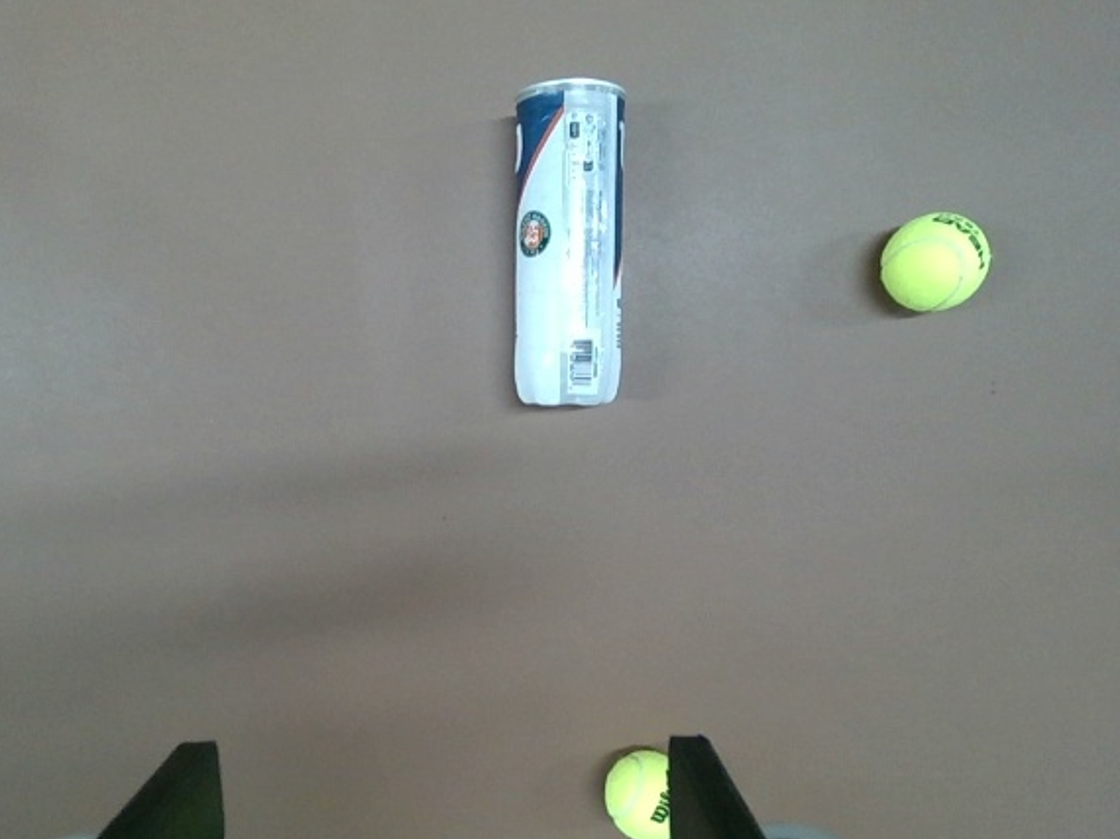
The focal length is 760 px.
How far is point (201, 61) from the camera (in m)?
0.555
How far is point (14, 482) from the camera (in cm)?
61.7
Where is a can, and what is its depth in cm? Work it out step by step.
Pixel: (572, 120)
Edges: (565, 404), (571, 79)
Span in the image = √((571 − 565)² + (404 − 79)²) = 325 px
Actual span ≈ 21.1 cm
Depth = focal length × actual span / span in the image = 760 × 21.1 / 325 = 49.3 cm
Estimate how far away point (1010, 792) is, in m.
0.631
